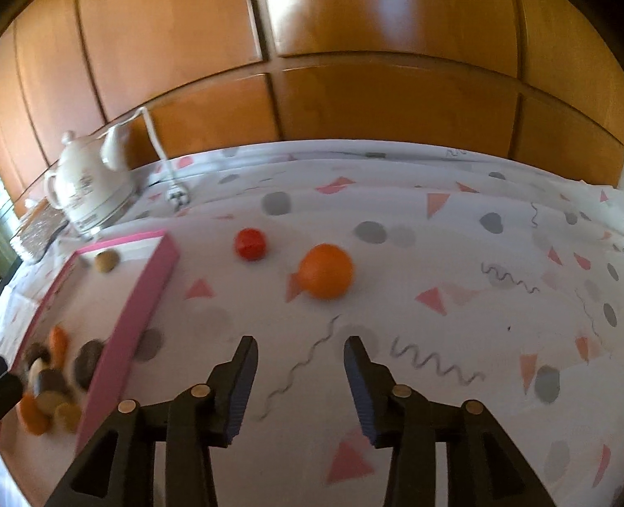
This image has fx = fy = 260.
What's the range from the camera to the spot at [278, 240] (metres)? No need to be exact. Looks like 0.23 metres.
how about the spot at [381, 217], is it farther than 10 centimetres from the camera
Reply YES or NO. YES.
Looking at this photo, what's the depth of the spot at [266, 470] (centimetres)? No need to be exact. That's 10 centimetres.
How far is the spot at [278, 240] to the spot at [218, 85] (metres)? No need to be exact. It comes to 0.29 metres.
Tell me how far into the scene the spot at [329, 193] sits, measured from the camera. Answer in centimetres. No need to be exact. Close to 25 centimetres.
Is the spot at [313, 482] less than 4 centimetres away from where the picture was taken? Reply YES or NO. NO.
